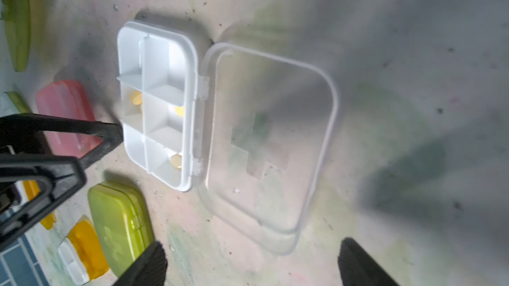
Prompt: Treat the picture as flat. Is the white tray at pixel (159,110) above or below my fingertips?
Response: In the picture, the white tray at pixel (159,110) is above the fingertips.

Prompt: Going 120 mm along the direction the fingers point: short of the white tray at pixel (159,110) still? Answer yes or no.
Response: No

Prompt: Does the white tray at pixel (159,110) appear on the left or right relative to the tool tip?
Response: I'm going with left.

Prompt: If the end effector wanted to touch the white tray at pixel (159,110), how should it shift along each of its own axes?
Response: Go 59 mm left, 21 mm up and 78 mm forward.

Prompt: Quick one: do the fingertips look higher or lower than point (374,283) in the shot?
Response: In the shot, the fingertips appear higher than point (374,283).

